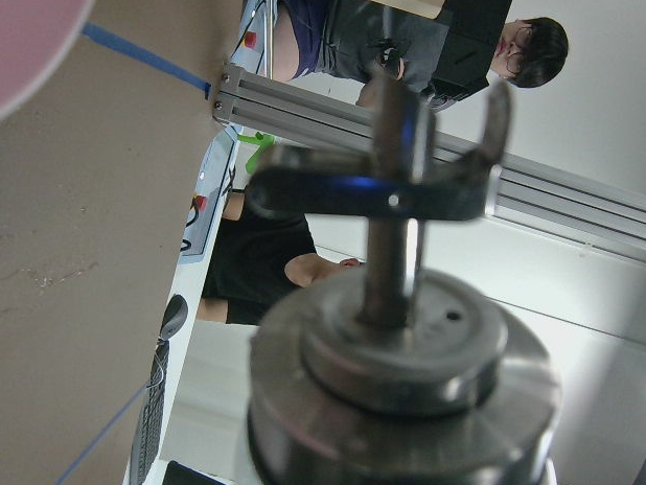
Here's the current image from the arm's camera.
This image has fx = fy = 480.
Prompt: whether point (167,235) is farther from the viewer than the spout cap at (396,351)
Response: yes

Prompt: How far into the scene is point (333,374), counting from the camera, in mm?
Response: Close to 130 millimeters.

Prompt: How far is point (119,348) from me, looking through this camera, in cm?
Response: Approximately 51.7 centimeters.

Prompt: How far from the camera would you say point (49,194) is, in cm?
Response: 30.4 centimeters.

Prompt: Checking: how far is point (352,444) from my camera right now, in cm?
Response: Depth: 11.8 centimeters.

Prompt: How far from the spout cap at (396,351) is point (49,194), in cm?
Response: Close to 26.5 centimeters.

